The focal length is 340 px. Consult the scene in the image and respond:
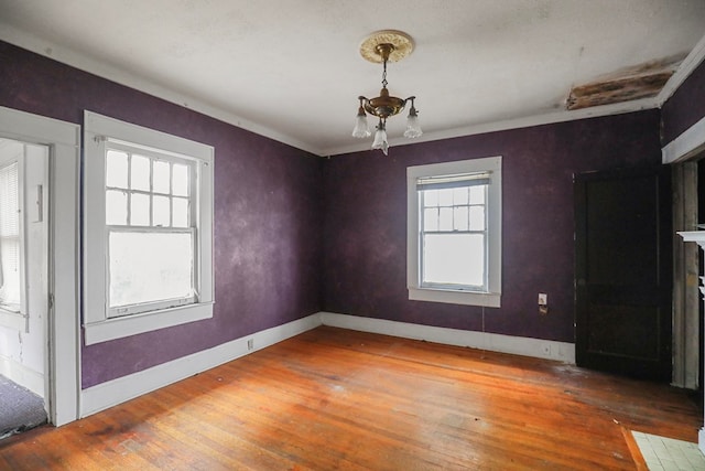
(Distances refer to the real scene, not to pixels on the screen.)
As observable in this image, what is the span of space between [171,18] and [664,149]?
4.25m

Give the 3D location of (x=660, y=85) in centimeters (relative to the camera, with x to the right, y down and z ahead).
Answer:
(270, -131, 296)

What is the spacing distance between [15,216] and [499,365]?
495cm

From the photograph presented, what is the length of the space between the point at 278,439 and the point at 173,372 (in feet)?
4.87

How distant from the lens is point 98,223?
2648 mm

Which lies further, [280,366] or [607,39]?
[280,366]

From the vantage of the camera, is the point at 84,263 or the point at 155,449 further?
the point at 84,263

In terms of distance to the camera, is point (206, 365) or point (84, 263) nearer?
point (84, 263)

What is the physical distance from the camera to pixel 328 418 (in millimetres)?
2537

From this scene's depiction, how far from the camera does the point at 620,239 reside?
3260mm

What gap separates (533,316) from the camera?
3.82 meters

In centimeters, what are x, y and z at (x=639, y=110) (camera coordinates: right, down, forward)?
(284, -123, 335)

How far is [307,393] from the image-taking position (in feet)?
9.70

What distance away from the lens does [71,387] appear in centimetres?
248

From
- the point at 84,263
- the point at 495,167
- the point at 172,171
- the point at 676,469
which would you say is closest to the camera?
the point at 676,469

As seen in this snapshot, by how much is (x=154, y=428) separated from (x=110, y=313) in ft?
3.25

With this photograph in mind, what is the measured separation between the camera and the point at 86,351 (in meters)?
2.58

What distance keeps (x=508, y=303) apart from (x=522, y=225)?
926mm

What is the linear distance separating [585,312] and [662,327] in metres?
0.58

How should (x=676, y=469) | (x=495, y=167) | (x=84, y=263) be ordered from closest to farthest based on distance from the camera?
(x=676, y=469) → (x=84, y=263) → (x=495, y=167)

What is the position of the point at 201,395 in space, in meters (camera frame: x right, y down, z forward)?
(-1.31, 1.38, 2.91)

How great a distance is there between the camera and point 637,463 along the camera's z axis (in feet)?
6.57

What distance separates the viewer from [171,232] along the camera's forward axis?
3232 mm
